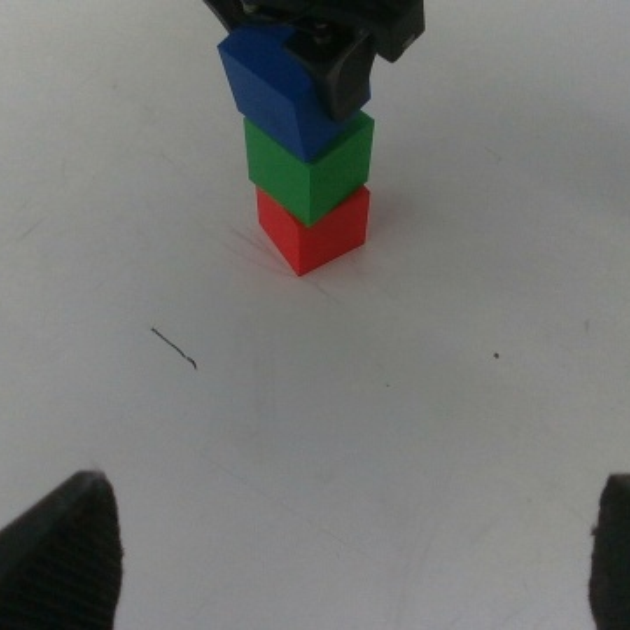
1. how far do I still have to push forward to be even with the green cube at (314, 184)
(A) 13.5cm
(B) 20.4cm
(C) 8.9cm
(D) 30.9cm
D
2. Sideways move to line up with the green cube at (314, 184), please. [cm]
Left: 0.8cm
